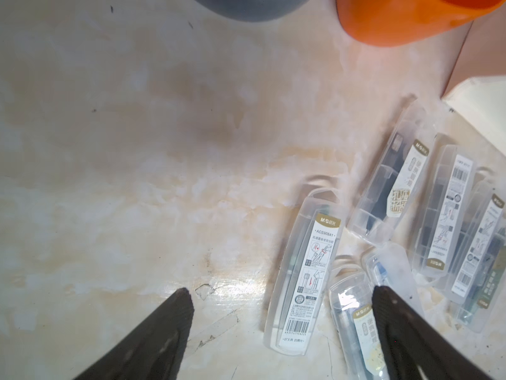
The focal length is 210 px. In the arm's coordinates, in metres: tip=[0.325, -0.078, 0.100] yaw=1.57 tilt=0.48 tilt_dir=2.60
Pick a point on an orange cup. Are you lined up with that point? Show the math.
Orange cup: pixel (382, 22)
Going straight down, the gripper lands at: (252, 239)
Offset right in the picture ≈ 0.093 m
Offset up in the picture ≈ 0.157 m
Picture right, in the arm's axes = (cos(yaw), sin(yaw)) = (cos(1.57), sin(1.57)) = (0.001, 1.000)
Picture up, in the arm's axes = (-sin(yaw), cos(yaw)) = (-1.000, 0.001)
Move = offset right × picture right + offset up × picture up = 0.093 × (0.001, 1.000) + 0.157 × (-1.000, 0.001) = (-0.157, 0.093) m
Goal = tip + move = (0.325, -0.078) + (-0.157, 0.093) = (0.168, 0.015) m
Distance to move = √((-0.157)² + 0.093²) = 0.182 m
Lined up (within 0.02 m)? 0.182 ≥ 0.02, so no
